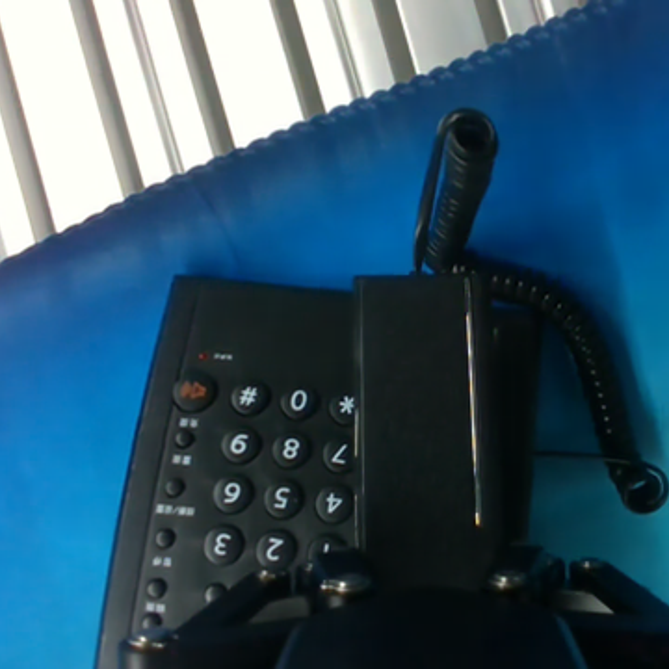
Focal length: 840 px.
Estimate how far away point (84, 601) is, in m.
0.33
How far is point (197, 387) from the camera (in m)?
0.31
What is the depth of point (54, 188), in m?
0.34
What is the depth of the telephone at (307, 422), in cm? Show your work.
Real size ≈ 18.2 cm
Endpoints: (121, 508), (576, 301)
Size in the image = √((576 − 121)² + (508 − 301)²) = 500 px
Depth = focal length × real size ÷ size in the image = 840 × 18.2 ÷ 500 = 30.6 cm
